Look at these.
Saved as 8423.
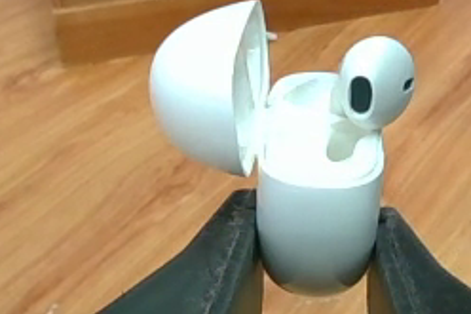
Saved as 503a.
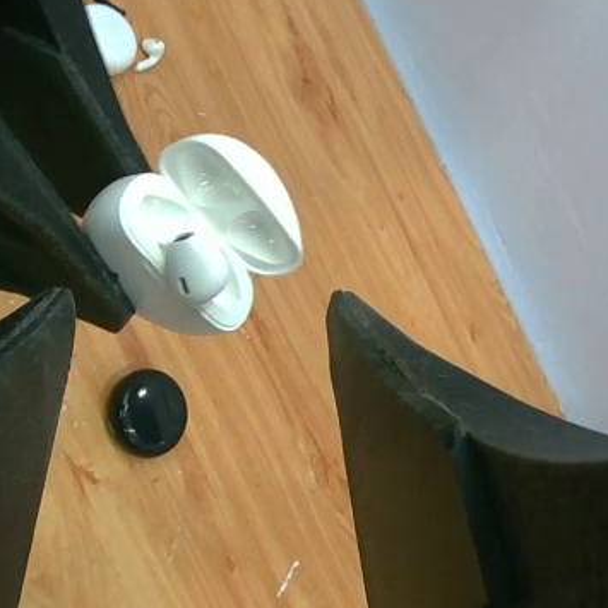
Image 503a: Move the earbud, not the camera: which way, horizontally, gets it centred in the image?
Right
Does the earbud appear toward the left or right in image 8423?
Right
